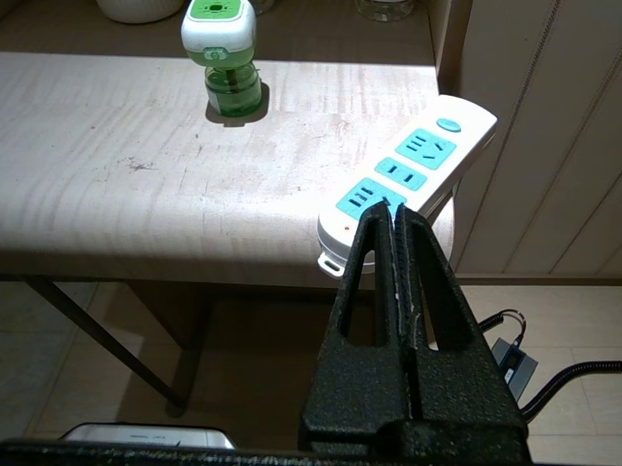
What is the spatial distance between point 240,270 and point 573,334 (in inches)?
38.33

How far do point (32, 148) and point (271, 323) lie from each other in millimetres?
747

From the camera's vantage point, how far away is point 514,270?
1031 mm

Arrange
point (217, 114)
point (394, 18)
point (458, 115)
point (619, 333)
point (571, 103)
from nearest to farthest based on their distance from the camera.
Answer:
point (458, 115) → point (217, 114) → point (394, 18) → point (571, 103) → point (619, 333)

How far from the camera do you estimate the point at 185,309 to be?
984 mm

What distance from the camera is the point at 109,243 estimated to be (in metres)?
0.32

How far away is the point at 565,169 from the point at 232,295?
80.7 cm

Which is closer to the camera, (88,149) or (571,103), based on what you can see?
(88,149)

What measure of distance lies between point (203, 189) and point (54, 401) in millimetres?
909

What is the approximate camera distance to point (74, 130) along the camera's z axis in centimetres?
36.8

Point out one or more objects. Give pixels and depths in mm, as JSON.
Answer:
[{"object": "white power strip", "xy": [407, 175], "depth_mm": 265}]

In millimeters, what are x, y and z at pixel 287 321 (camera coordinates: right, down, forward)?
(-52, 218, 1035)

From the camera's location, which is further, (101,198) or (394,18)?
(394,18)

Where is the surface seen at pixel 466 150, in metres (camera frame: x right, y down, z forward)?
(0.107, -0.056, 0.278)

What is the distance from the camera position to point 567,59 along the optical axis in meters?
0.58

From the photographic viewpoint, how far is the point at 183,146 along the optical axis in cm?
34.8

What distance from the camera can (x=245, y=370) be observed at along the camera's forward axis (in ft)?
3.19

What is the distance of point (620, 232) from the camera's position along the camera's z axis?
875 millimetres
